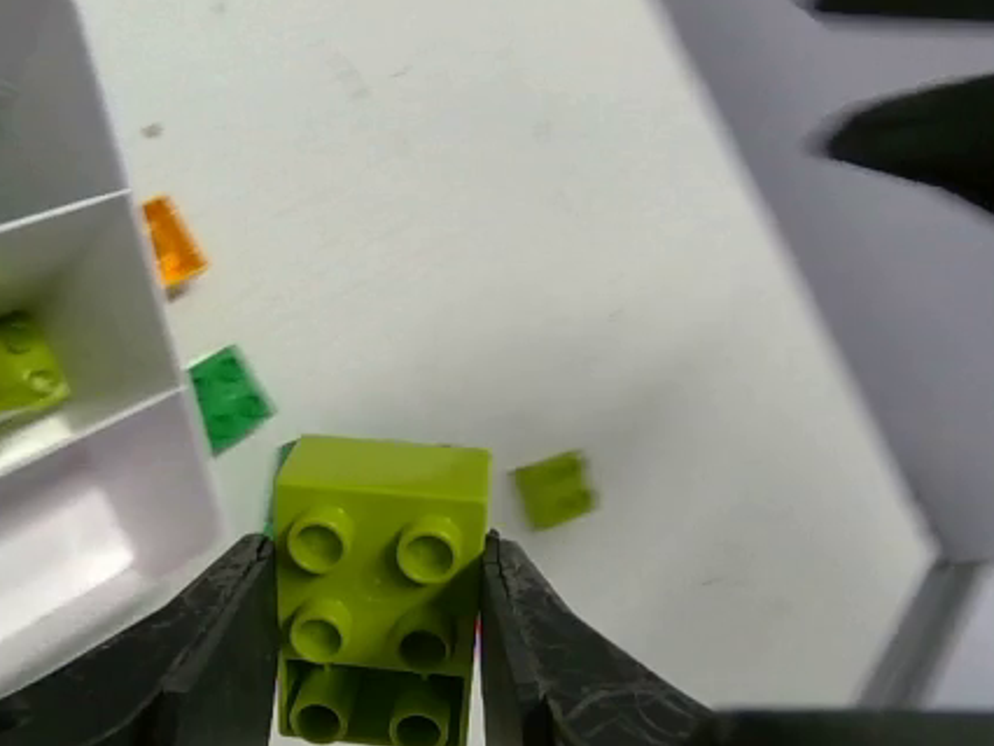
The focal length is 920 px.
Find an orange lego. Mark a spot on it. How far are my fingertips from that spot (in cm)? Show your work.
Where the fingertips would meet: at (381, 559), depth ~ 14.9 cm
Orange lego: at (180, 262), depth ~ 35.0 cm
Forward = object depth - fingertip depth = 35.0 - 14.9 = 20.1 cm
Right of the fingertips ~ -8.4 cm
Down from the fingertips ~ -9.1 cm
Distance = sqrt(forward**2 + right**2 + down**2) = sqrt(20.1**2 + (-8.4)**2 + (-9.1)**2) = 23.6 cm
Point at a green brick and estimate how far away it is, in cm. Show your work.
Pixel: (554, 488)
Edge pixels: (521, 502), (587, 480)
Apparent span = sqrt((587 - 521)**2 + (502 - 480)**2) = 70 px
Real span ~ 3.4 cm
Depth = focal length * real span / apparent span = 920 * 3.4 / 70 = 44.7 cm
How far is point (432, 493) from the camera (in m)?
0.133
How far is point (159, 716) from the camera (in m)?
0.079
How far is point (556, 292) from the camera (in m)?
0.491
